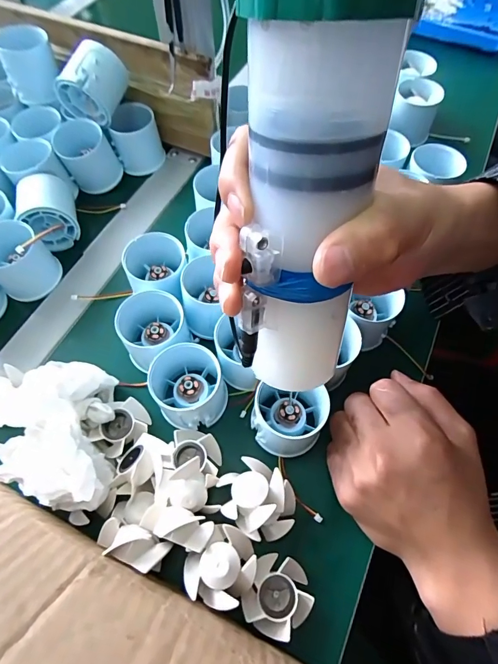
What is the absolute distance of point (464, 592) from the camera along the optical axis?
0.761 ft

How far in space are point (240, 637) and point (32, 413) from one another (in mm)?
187

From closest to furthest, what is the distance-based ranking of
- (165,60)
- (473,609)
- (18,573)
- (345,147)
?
(345,147), (18,573), (473,609), (165,60)

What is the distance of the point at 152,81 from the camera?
0.394 meters

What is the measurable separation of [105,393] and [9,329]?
150 mm

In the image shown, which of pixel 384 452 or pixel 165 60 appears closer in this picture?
pixel 384 452

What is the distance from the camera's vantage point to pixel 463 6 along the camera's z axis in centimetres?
63.6

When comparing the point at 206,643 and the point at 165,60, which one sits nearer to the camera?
the point at 206,643

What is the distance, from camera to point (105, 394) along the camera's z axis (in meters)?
0.306

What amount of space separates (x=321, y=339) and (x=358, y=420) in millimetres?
84

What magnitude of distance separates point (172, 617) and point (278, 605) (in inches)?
3.24

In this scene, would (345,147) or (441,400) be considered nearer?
(345,147)

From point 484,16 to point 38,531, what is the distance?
893 millimetres

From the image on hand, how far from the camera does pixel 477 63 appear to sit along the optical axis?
56.3 cm

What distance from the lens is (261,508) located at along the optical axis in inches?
9.61

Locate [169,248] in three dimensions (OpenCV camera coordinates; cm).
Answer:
(-7.1, -7.5, 34.1)

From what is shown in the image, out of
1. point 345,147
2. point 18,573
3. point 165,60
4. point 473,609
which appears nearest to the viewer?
point 345,147

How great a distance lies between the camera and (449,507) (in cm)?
23.4

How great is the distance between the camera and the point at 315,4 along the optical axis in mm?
107

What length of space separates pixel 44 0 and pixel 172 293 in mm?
742

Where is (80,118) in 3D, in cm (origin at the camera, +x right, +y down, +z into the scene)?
(-17.5, -22.1, 39.7)

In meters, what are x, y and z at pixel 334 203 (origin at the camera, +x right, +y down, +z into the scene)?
(0.033, -0.049, 0.148)

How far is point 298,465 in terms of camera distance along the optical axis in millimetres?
293
